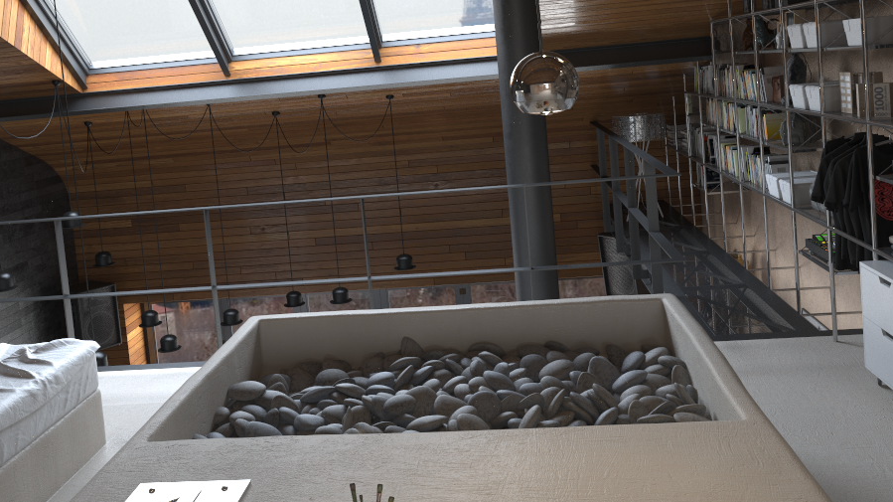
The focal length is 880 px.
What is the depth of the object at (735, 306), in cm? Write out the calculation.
Opposite edges: (727, 288), (747, 323)
Real size ≈ 31.9 cm
Apparent size = √((747 - 727)² + (323 - 288)²) = 40 px
Distance = focal length · real size / apparent size = 880 · 31.9 / 40 = 701.8 cm
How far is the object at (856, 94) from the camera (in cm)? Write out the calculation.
Opposite edges: (859, 72), (859, 117)
Real size ≈ 22.2 cm
Apparent size = 117 - 72 = 45 px
Distance = focal length · real size / apparent size = 880 · 22.2 / 45 = 434.1 cm
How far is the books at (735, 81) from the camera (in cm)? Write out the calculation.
Opposite edges: (737, 64), (734, 98)
Real size ≈ 24.1 cm
Apparent size = √((737 - 734)² + (98 - 64)²) = 34 px
Distance = focal length · real size / apparent size = 880 · 24.1 / 34 = 623.8 cm
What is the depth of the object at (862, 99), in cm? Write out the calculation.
Opposite edges: (862, 83), (863, 118)
Real size ≈ 16.5 cm
Apparent size = √((863 - 862)² + (118 - 83)²) = 35 px
Distance = focal length · real size / apparent size = 880 · 16.5 / 35 = 414.9 cm
